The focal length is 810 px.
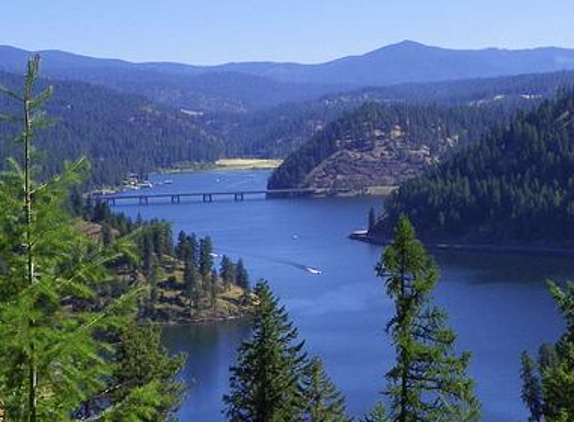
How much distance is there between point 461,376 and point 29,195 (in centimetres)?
1216

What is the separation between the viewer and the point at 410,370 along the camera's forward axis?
17116 mm

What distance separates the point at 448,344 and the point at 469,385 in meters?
1.32

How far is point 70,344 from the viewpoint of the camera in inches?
267

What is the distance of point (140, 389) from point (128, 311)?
100cm

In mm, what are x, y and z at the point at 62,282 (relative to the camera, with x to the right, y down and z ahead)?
(-1839, 595, 6971)

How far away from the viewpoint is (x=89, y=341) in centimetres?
688

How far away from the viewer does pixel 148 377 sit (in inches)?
1141

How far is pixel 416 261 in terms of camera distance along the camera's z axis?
17.0 metres

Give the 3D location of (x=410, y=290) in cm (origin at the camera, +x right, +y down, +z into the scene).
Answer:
(274, 174, 1749)

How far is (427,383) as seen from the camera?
1689 cm

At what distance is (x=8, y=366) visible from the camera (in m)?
6.92

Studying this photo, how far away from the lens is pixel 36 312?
676 cm

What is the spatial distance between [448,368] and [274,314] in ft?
38.5

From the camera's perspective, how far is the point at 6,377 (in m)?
7.04

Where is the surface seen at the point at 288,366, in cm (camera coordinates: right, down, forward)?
(13, 512, 2668)
